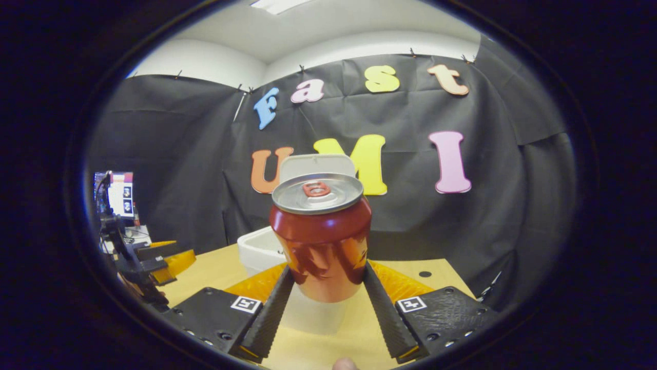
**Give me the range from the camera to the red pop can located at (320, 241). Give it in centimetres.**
8.1 cm

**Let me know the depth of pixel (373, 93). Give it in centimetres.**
68.8 cm

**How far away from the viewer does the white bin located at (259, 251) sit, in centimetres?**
21.2 cm

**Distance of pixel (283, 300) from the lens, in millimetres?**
90 mm

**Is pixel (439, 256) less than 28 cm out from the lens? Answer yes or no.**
no

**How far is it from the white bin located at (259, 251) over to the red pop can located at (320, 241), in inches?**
7.1 in

